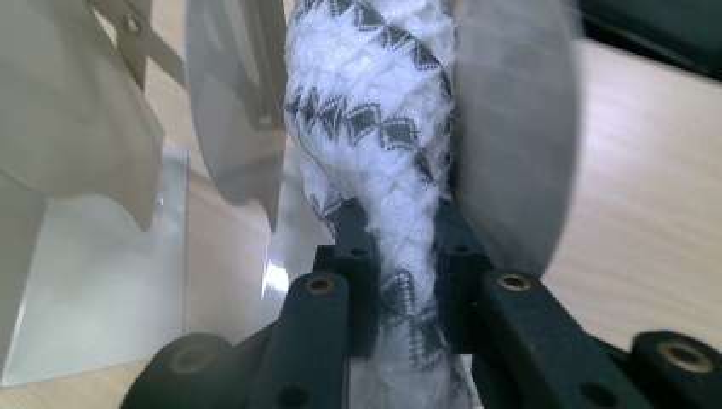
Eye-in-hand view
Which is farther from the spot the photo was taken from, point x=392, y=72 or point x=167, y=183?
point x=167, y=183
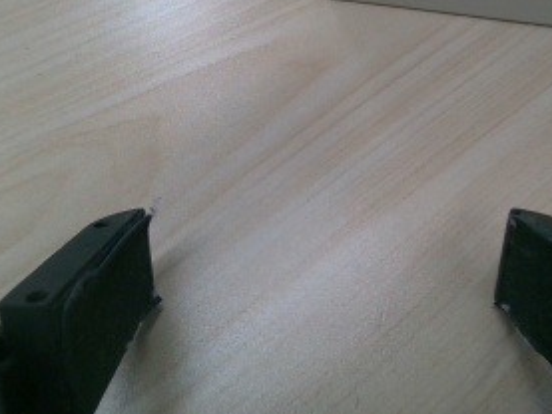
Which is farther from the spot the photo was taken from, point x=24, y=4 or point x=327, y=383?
point x=24, y=4
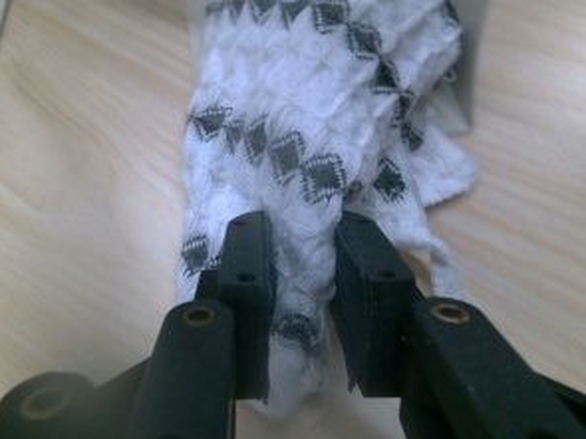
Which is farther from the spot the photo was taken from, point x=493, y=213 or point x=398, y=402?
point x=493, y=213
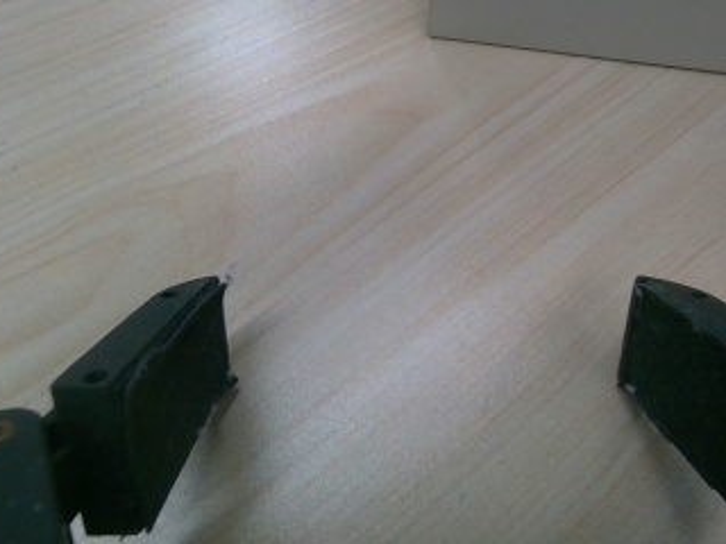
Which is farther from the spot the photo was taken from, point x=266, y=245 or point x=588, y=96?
point x=588, y=96
